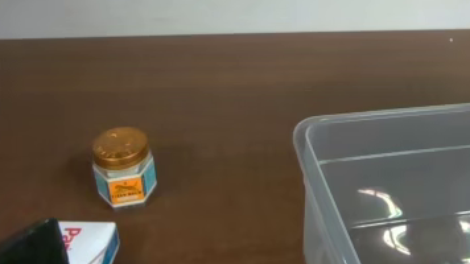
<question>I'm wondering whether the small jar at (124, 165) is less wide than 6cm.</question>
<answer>Yep.</answer>
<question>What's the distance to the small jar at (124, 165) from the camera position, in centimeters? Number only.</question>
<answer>30.5</answer>
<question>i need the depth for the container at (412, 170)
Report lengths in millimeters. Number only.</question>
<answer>296</answer>
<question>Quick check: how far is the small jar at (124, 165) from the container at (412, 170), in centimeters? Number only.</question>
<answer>20.2</answer>
